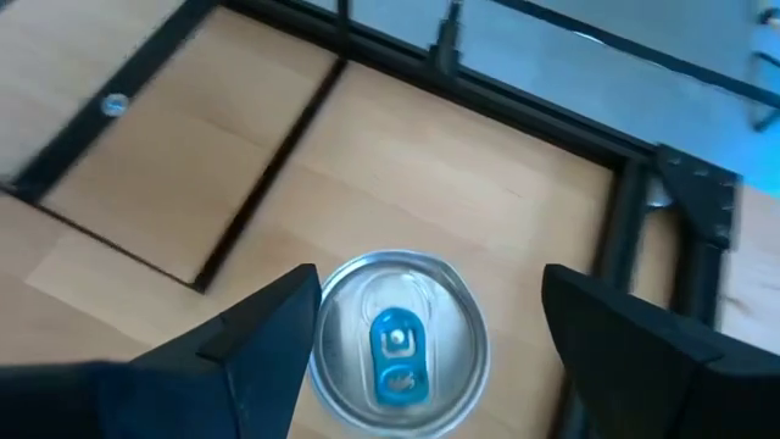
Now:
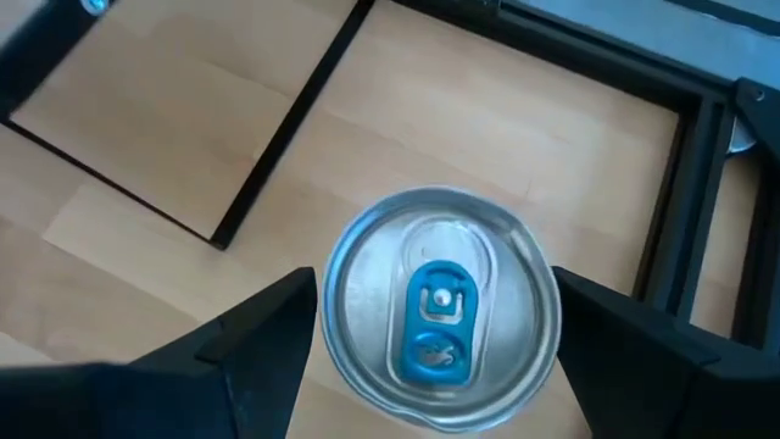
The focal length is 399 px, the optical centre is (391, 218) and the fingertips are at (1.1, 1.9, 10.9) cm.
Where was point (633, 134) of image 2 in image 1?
[573, 188]
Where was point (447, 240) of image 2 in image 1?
[395, 291]
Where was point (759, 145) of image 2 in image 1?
[677, 203]
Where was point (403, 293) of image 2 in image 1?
[367, 337]
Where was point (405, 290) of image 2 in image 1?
[368, 335]
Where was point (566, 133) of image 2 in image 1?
[515, 186]
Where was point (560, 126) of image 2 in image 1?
[510, 179]
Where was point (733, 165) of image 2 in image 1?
[655, 218]
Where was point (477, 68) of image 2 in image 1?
[436, 127]
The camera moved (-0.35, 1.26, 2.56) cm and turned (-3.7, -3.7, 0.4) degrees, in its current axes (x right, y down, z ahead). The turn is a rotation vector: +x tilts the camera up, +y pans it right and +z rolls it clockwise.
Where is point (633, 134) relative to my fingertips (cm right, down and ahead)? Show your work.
Same point in image 1: (573, 188)
Lens distortion: small
Corrected for the turn = (573, 188) rotated by (3.7, 3.7, -0.4) degrees = (606, 159)
Parallax in x = 606 - 633 = -27 px
Pixels from centre = 606 - 391 = 215 px
Depth = (focal length * move right - pixels from centre * move ahead) / parallax = (399 * (-0.35) - 215 * 2.56) / (-27) = (-139.65 - 550.4) / (-27) = -690.05 / (-27) = 25.6 cm
Right of the camera ≈ 15.7 cm
Down from the camera ≈ -5.5 cm
Offset = (right, down, depth) - fingertips = (15.7, -5.5, 25.6) - (1.1, 1.9, 10.9) = (14.6, -7.4, 14.7) cm
Between the fingers? no
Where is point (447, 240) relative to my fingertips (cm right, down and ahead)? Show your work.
Same point in image 1: (395, 291)
Lens distortion: small
Corrected for the turn = (395, 291) rotated by (3.7, 3.7, -0.4) degrees = (421, 265)
Parallax in x = 421 - 447 = -26 px
Pixels from centre = 421 - 391 = 30 px
Depth = (focal length * move right - pixels from centre * move ahead) / parallax = (399 * (-0.35) - 30 * 2.56) / (-26) = (-139.65 - 76.8) / (-26) = -216.45 / (-26) = 8.3 cm
Right of the camera = (x - centre x) * depth / focal length = (447 - 391) * 8.3 / 399 = 1.2 cm
Down from the camera = (y - centre y) * depth / focal length = (240 - 218) * 8.3 / 399 = 0.5 cm
Offset = (right, down, depth) - fingertips = (1.2, 0.5, 8.3) - (1.1, 1.9, 10.9) = (0.1, -1.4, -2.6) cm
Between the fingers? no
